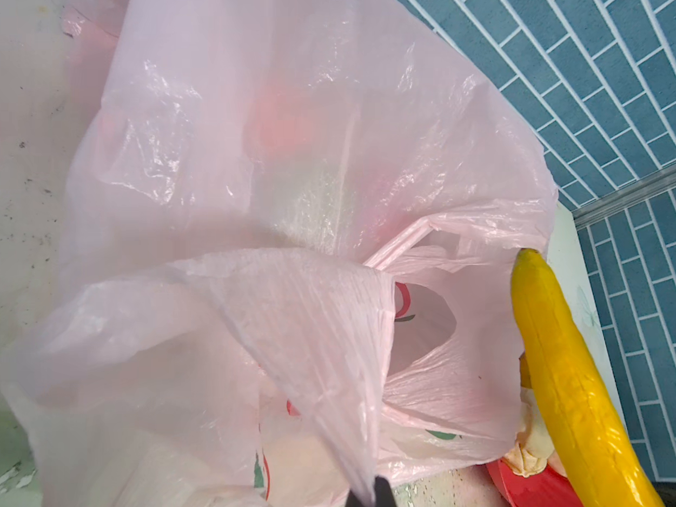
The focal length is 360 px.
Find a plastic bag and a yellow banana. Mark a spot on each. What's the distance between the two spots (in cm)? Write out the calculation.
Plastic bag: at (303, 162), depth ≈ 19.3 cm
Yellow banana: at (617, 493), depth ≈ 15.3 cm
Difference across the image ≈ 19.9 cm
Depth difference = 19.3 − 15.3 = 4.0 cm
Total distance = √(difference across the image² + depth difference²) = √(19.9² + 4.0²) = 20.3 cm
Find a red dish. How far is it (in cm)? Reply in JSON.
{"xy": [545, 502], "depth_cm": 39.6}
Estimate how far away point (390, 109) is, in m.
0.199
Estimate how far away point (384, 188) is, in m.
0.199
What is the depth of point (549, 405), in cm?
17.3
